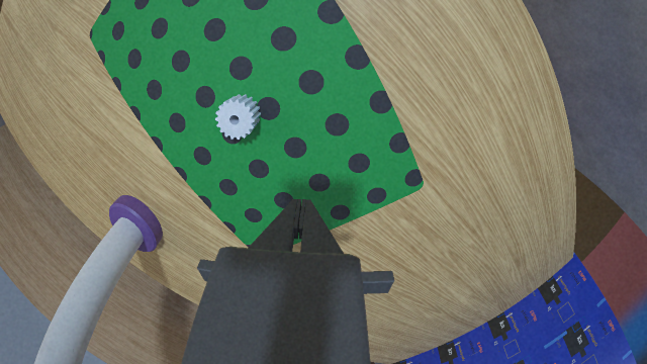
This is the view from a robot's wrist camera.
From the hand's current position, the gear at column 244, row 114 is to the left.
The axial distance from the jaws to the gear at column 244, row 114 is 6.2 centimeters.
Projected onto the approach axis, the distance from the fingertips to pixel column 476, row 131 comes to 8.6 centimeters.
Along where the gripper points, the separation between its tips and pixel column 75, row 122 is 8.5 centimeters.
The lateral correction needed for pixel column 476, row 131 is to the right.
Pixel column 385, row 202 lies roughly 12.7 centimeters from the fingertips.
Relative to the jaws, the side-to-side position of pixel column 75, row 122 is 32.3 centimeters left.
